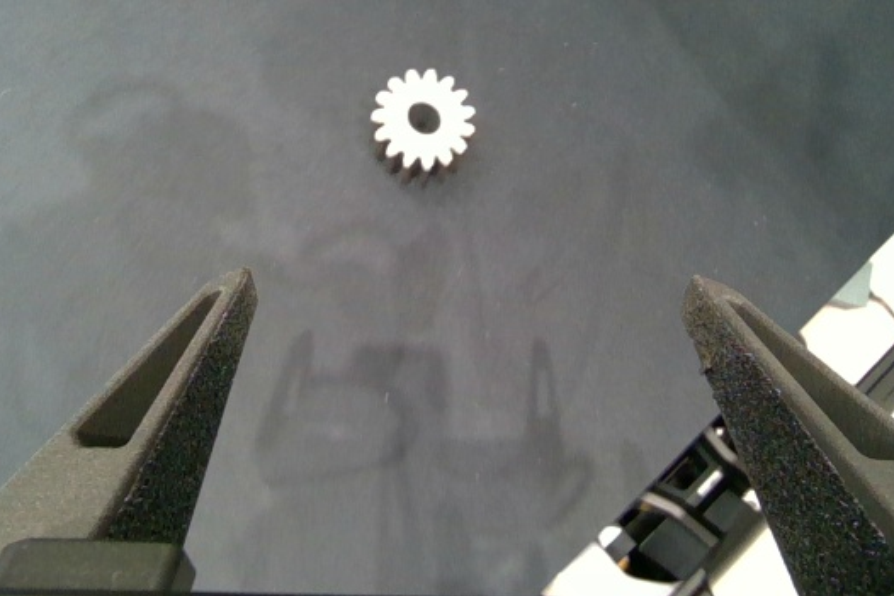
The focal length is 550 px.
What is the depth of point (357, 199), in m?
0.251
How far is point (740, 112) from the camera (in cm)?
28.2
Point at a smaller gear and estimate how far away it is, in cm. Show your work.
Location: (420, 116)
Opposite edges: (404, 79), (444, 168)
Size in pixels = sqrt((444 - 404)^2 + (168 - 79)^2) = 98 px
True size ≈ 4.1 cm
Depth = focal length * true size / size in pixels = 550 * 4.1 / 98 = 23.0 cm
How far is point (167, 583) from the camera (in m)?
0.061
